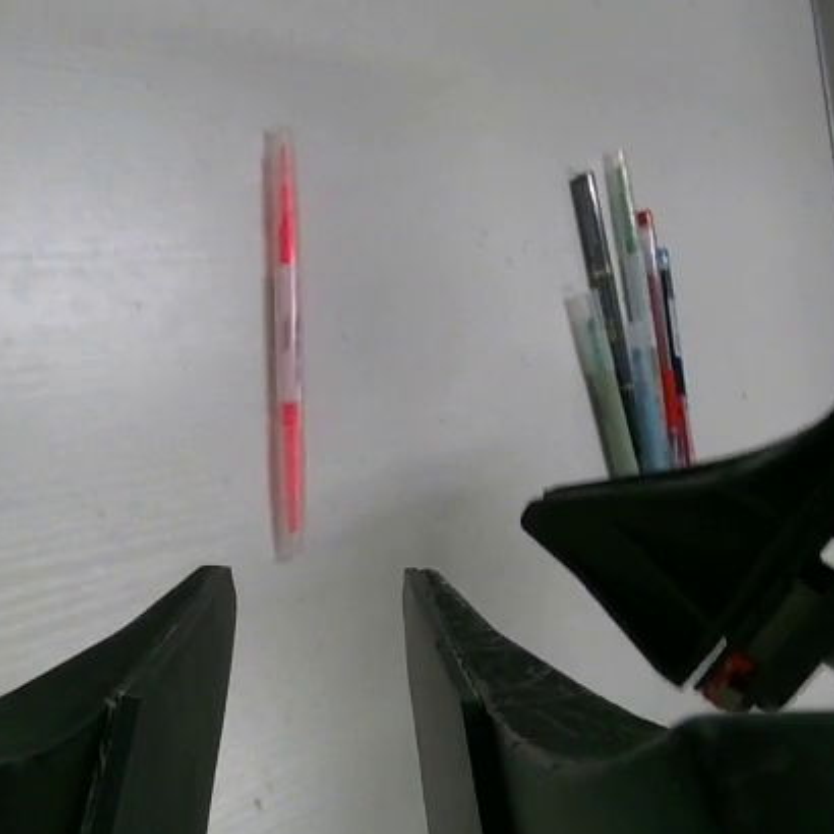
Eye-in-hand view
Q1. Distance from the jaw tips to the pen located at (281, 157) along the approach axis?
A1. Something like 7.7in.

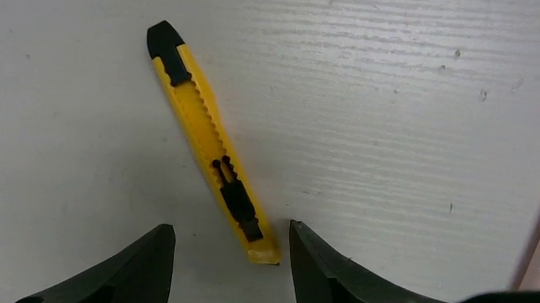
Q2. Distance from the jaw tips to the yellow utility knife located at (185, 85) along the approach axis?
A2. Something like 1.5in.

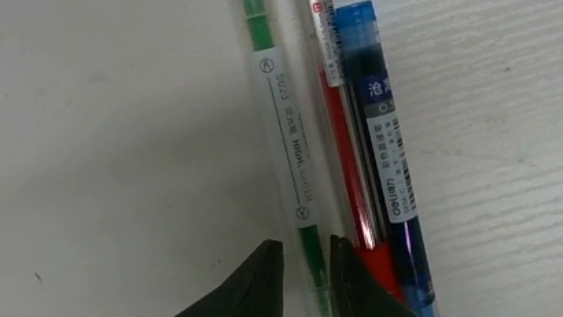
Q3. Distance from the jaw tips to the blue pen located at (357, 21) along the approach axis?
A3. Something like 1.3in.

